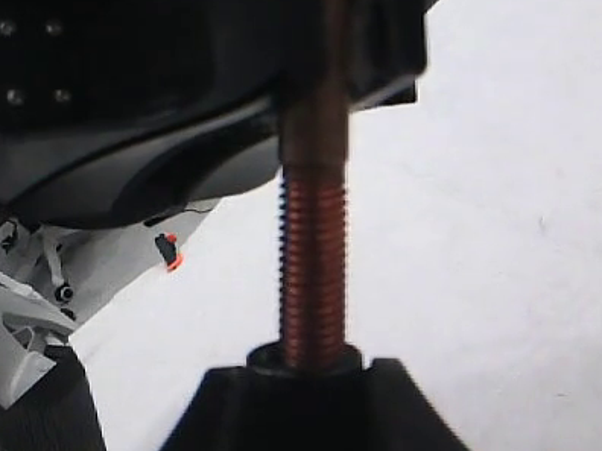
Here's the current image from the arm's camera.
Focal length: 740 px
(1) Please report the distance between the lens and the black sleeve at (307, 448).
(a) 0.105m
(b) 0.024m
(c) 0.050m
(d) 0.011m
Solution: a
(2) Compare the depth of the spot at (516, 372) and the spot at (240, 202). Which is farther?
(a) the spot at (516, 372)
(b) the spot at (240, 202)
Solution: b
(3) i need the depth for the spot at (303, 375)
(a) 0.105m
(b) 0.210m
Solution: a
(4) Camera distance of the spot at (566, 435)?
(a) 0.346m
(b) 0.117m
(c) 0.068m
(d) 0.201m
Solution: a
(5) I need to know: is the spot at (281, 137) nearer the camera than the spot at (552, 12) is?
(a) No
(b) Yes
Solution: b
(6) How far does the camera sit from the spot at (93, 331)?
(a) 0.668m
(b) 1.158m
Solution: a
